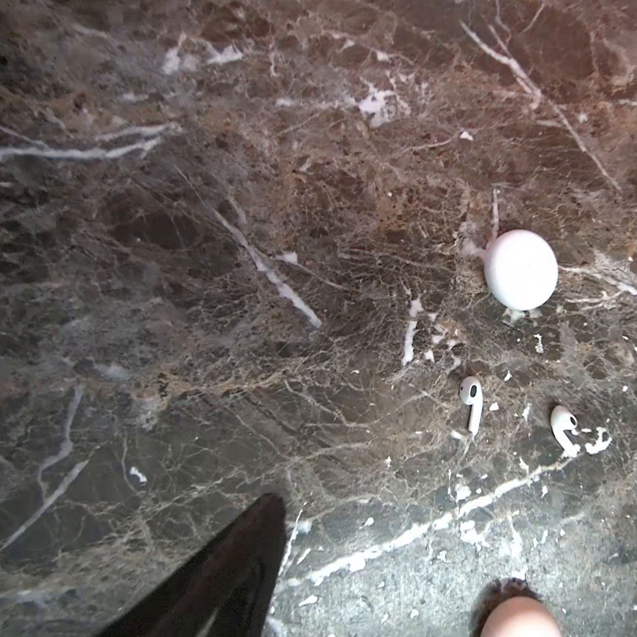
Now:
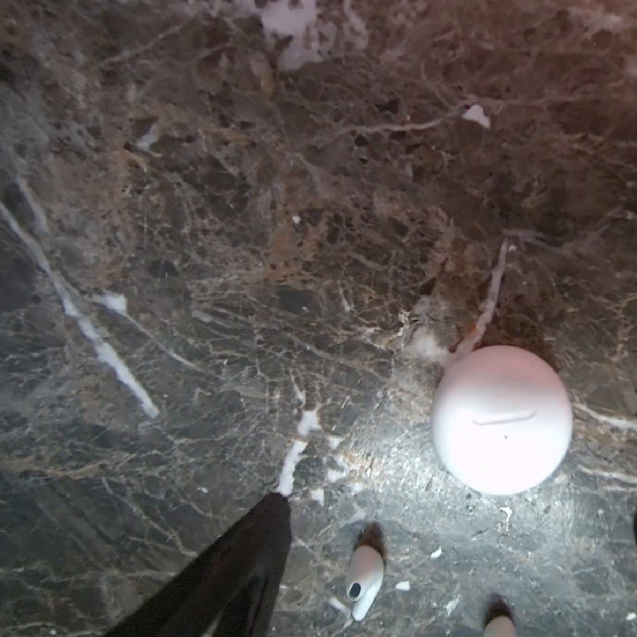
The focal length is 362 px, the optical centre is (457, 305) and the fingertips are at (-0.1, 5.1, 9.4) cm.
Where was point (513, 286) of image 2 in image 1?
[504, 209]
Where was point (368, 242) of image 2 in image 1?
[428, 199]
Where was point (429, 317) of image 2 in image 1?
[468, 232]
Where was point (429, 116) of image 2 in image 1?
[445, 138]
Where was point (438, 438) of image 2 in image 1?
[494, 285]
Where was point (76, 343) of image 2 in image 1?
[265, 288]
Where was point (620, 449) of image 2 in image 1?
[581, 284]
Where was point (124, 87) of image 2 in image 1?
[291, 143]
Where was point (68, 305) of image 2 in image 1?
[259, 265]
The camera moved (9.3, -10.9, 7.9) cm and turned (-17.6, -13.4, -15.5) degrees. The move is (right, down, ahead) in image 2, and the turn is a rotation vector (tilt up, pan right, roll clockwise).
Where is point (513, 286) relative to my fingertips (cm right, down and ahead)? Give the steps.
In image 1: (504, 209)
Lens distortion: small
Without the rotation = (504, 209) rotated by (17.6, 13.4, 15.5) degrees = (655, 97)
Parallax in y = 97 - 286 = -189 px
Pixels from centre = 97 - 305 = -208 px
Depth = (focal length * move down - pixels from centre * move ahead) / parallax = (362 * (-10.9) - (-208) * 7.9) / (-189) = (-3945.8 - (-1643.2)) / (-189) = -2302.6 / (-189) = 12.2 cm
Right of the camera = (x - centre x) * depth / focal length = (513 - 457) * 12.2 / 362 = 1.9 cm
Down from the camera = (y - centre y) * depth / focal length = (286 - 305) * 12.2 / 362 = -0.6 cm
Offset = (right, down, depth) - fingertips = (1.9, -0.6, 12.2) - (-0.1, 5.1, 9.4) = (2.0, -5.7, 2.8) cm
Would the fingertips close on that exact spot? no
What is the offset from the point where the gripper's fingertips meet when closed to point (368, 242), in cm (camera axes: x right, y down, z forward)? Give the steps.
In image 1: (428, 199)
Lens distortion: small
Without the rotation = (428, 199) rotated by (17.6, 13.4, 15.5) degrees = (567, 66)
Parallax in x = 567 - 368 = 199 px
Pixels from centre = 567 - 457 = 110 px
Depth = (focal length * move right - pixels from centre * move ahead) / parallax = (362 * 9.3 - 110 * 7.9) / 199 = (3366.6 - 869) / 199 = 2497.6 / 199 = 12.6 cm
Right of the camera: about -3.1 cm
Down from the camera: about -2.0 cm
Offset = (right, down, depth) - fingertips = (-3.1, -2.0, 12.6) - (-0.1, 5.1, 9.4) = (-3.0, -7.1, 3.2) cm
Would the fingertips close on that exact spot? no
